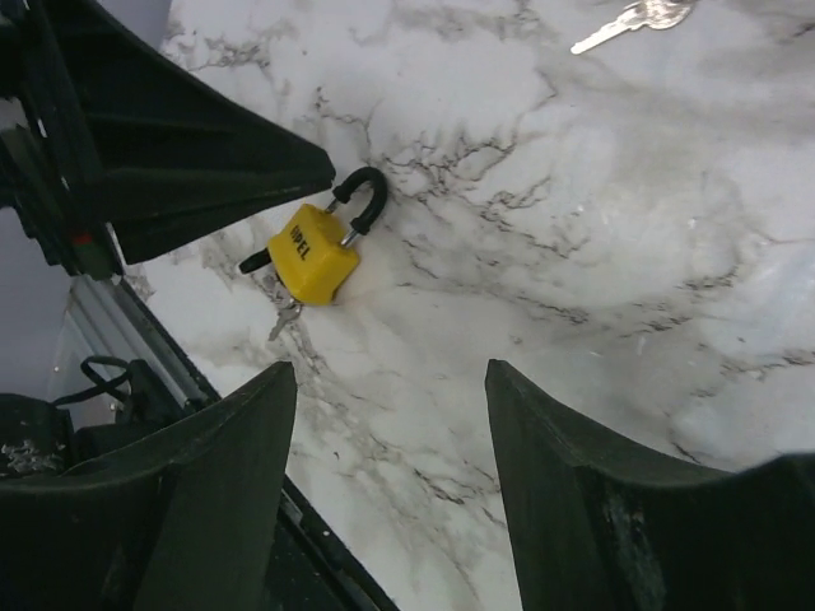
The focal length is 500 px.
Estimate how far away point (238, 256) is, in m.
0.352
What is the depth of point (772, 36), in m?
0.162
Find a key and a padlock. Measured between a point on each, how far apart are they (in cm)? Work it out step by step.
Key: at (287, 315), depth ≈ 31.4 cm
Padlock: at (312, 255), depth ≈ 26.1 cm
Gap in the image plane ≈ 4.1 cm
Depth gap = 31.4 − 26.1 = 5.3 cm
Straight-line distance = √(gap in the image plane² + depth gap²) = √(4.1² + 5.3²) = 6.7 cm
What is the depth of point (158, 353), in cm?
42.3
